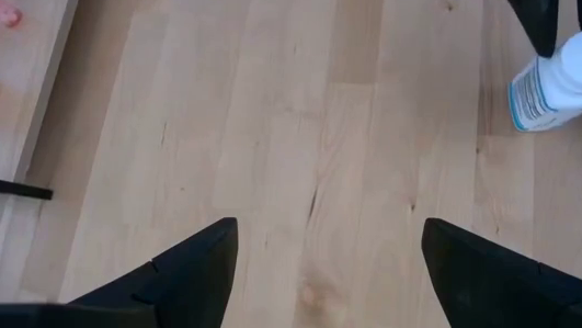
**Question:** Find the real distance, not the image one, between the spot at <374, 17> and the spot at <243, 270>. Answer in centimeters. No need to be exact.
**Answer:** 28cm

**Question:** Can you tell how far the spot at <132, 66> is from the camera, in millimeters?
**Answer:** 400mm

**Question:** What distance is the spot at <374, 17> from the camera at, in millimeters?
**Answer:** 360mm

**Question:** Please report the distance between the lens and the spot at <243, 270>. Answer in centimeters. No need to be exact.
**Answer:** 32cm

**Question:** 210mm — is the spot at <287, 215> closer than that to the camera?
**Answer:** No

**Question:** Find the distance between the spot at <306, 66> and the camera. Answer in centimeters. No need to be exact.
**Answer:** 36cm

